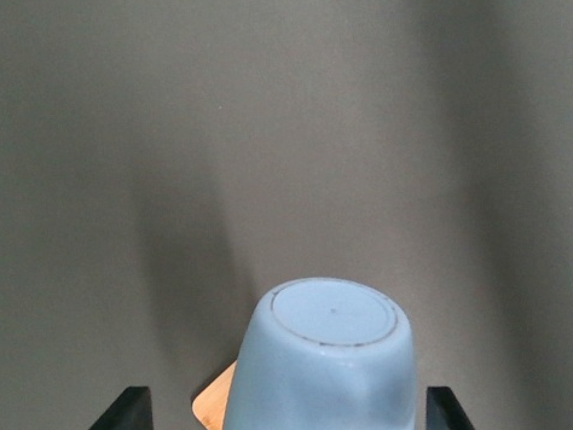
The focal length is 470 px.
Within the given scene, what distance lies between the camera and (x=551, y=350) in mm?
464

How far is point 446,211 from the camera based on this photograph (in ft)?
1.592

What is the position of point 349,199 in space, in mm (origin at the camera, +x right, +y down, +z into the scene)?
(67, -15, 488)

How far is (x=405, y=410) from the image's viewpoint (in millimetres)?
149

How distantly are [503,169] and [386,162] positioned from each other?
0.127 m

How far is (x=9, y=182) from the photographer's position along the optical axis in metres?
0.495

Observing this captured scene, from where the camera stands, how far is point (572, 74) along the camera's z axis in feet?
1.653

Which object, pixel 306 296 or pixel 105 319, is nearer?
pixel 306 296

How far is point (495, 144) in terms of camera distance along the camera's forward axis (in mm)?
494

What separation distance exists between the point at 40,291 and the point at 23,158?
0.455 feet

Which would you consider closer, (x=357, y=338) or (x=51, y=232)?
(x=357, y=338)

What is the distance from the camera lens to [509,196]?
48.7cm

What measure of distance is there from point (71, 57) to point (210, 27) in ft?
0.492

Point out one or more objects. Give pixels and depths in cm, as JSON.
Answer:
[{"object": "cup", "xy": [324, 418], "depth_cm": 13.7}]

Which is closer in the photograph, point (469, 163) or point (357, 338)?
point (357, 338)

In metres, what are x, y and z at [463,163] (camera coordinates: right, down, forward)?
(0.189, -0.055, 0.492)

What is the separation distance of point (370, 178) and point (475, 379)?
0.771 feet

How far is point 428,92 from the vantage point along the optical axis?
50.3cm
